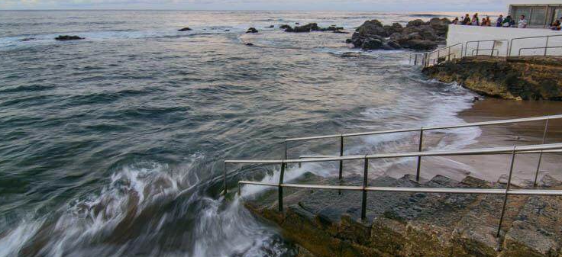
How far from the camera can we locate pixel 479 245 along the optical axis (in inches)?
133

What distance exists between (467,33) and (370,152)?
15.2 m

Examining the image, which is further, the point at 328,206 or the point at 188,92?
the point at 188,92

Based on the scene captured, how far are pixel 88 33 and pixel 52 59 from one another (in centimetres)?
3144

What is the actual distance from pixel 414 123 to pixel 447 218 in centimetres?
894

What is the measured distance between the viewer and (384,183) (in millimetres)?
5577

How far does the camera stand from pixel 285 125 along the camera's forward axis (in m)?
12.5

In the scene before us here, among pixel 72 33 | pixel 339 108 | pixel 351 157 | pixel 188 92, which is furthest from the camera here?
pixel 72 33

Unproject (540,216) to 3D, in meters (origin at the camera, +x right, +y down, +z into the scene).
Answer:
(2.65, 0.90, 3.58)

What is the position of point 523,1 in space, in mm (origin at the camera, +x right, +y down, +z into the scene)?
(13764, -7187, 20191)

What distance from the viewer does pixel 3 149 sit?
10435mm

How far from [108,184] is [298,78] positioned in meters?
15.0

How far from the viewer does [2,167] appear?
9236 mm

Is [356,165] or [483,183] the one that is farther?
[356,165]

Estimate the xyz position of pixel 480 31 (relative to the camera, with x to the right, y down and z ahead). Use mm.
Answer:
(10991, -5329, 19599)

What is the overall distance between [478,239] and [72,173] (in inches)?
347

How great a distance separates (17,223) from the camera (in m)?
6.85

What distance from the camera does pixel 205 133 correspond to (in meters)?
11.7

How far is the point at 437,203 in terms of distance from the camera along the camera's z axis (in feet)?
14.2

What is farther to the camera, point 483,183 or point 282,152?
point 282,152

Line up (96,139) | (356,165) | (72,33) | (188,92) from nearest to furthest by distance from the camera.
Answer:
1. (356,165)
2. (96,139)
3. (188,92)
4. (72,33)

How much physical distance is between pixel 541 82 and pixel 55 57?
108ft

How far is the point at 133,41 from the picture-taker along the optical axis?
44.8m
